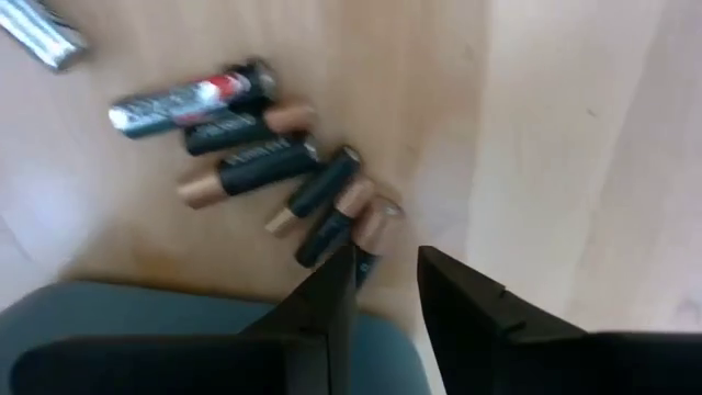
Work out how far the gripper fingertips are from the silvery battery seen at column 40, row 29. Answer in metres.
Around 0.117 m.
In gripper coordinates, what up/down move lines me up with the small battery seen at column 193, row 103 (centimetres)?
4.6 cm up.
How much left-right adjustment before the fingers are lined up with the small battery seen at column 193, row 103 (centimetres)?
5.7 cm left.
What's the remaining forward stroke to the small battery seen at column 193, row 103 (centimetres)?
Around 1.1 cm.
